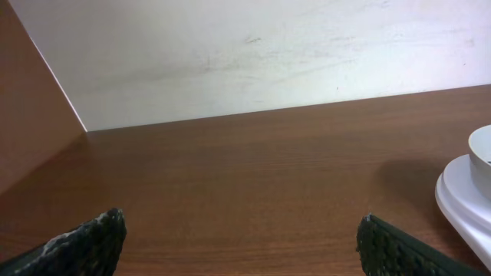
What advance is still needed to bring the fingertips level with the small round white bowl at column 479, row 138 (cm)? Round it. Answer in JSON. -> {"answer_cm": 16}
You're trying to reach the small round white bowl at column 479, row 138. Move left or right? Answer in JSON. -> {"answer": "right"}
